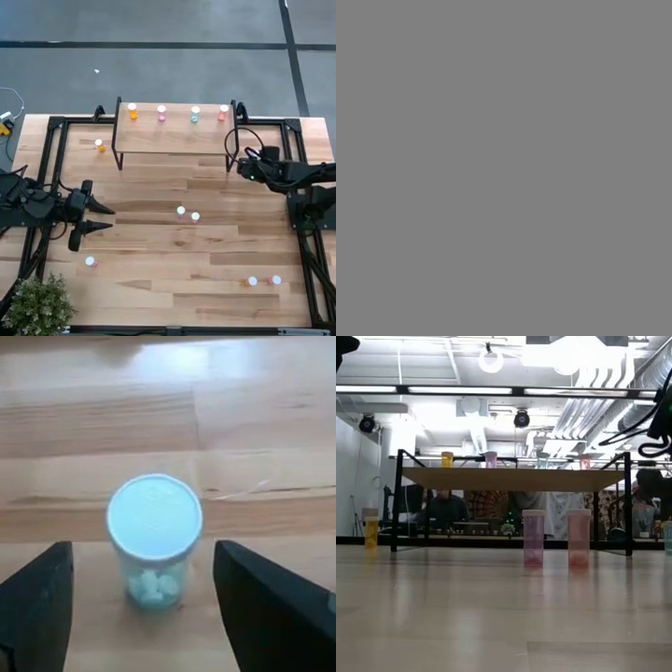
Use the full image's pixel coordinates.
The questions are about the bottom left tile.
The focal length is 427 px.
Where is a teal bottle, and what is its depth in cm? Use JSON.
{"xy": [154, 540], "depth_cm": 11.4}
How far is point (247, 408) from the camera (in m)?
0.21
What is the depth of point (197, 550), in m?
0.18
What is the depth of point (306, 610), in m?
0.07
